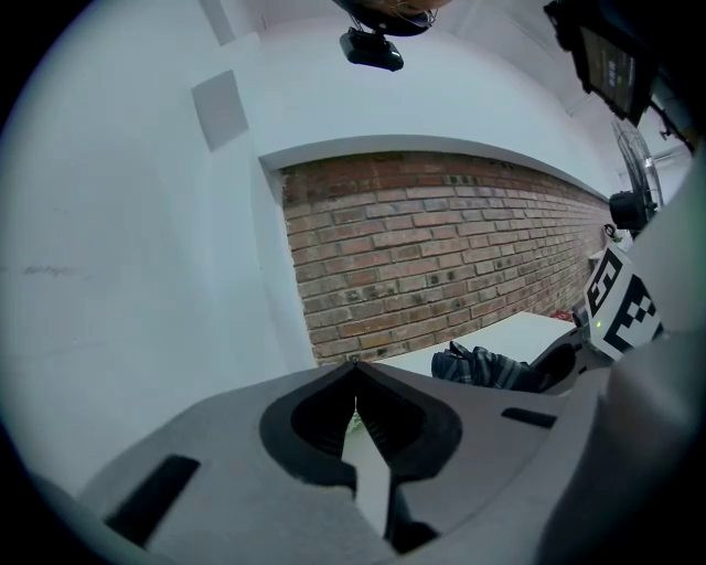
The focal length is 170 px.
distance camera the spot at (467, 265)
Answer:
0.623 m
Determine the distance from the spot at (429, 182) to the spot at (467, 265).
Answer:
0.385 m
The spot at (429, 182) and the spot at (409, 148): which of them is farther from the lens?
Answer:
the spot at (429, 182)
